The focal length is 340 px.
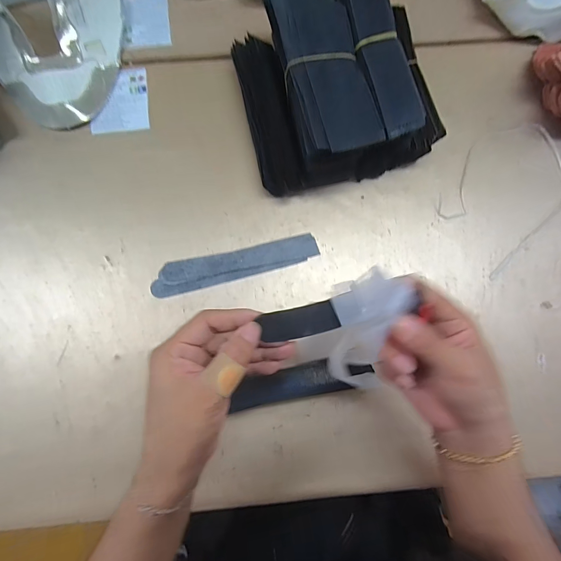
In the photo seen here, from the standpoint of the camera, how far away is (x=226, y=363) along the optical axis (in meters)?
0.22

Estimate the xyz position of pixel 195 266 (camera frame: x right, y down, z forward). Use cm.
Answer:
(-9.6, -1.6, 39.0)

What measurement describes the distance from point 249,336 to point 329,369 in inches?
3.56

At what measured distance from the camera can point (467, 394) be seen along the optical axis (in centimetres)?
24.2

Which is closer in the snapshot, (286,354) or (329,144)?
(286,354)

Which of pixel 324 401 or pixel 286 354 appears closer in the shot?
pixel 286 354

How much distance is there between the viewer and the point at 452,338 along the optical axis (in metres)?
0.24

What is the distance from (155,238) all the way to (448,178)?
1.172ft

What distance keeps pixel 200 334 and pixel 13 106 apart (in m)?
0.42

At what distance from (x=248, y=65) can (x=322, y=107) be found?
122 millimetres

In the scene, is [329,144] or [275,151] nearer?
[329,144]

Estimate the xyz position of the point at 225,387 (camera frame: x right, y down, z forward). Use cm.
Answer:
(-3.5, 6.8, 21.9)

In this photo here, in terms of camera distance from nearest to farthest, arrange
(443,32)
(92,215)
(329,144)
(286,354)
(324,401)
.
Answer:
(286,354) < (329,144) < (324,401) < (92,215) < (443,32)

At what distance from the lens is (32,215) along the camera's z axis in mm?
408

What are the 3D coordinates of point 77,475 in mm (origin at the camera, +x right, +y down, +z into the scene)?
(-206, 198, 349)

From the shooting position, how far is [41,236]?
15.91 inches

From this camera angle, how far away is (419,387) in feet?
0.83

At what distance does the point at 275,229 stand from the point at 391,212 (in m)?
0.14

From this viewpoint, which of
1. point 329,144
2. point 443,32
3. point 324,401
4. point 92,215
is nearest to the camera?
point 329,144

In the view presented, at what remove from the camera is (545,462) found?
35.7cm

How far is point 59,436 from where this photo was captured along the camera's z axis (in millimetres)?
358

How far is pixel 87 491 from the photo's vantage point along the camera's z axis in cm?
34.6

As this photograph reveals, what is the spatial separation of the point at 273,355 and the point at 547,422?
12.79 inches
